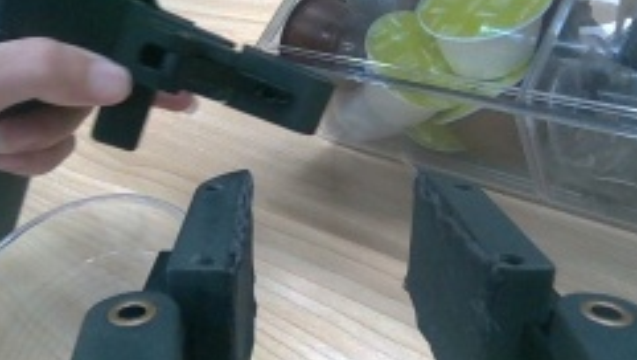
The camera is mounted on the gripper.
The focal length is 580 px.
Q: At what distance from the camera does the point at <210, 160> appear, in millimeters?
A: 355 mm, roughly.
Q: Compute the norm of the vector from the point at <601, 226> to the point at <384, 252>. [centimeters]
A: Around 10 cm, point to point.
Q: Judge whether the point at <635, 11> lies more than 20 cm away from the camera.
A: Yes.
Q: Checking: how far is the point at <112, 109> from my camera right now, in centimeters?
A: 21 cm from the camera.
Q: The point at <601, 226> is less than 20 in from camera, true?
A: Yes.
